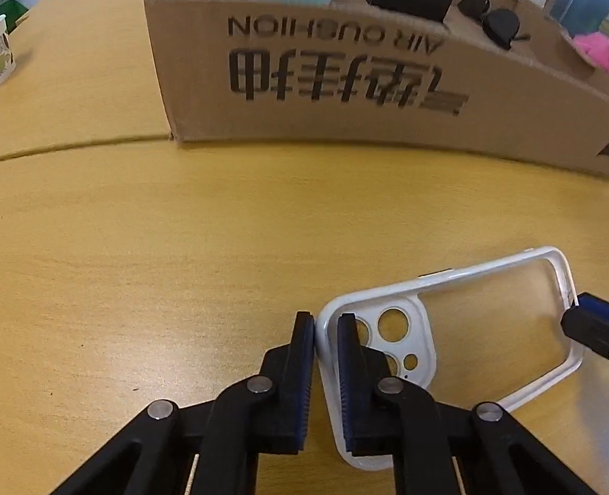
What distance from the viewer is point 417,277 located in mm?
145

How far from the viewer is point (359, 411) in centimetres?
7.0

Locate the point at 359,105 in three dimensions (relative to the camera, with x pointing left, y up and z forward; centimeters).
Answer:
(-2.8, 7.4, 15.5)

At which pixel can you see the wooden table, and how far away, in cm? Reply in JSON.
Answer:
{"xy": [88, 266], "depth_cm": 13.9}

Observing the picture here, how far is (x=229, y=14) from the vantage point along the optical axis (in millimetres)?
101

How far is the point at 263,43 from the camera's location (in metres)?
0.12

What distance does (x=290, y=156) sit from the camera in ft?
0.59

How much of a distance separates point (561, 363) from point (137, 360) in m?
0.23

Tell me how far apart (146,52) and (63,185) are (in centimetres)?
14.5

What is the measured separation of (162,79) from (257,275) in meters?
0.10

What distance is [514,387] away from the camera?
0.428ft

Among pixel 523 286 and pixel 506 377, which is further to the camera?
pixel 523 286

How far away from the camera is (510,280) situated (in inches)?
6.13

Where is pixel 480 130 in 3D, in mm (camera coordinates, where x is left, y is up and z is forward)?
(-110, 74, 171)

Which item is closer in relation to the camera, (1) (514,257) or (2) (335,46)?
(2) (335,46)

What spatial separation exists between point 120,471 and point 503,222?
22.2 cm

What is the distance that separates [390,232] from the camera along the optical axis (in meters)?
0.17

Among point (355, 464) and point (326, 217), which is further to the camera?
point (326, 217)
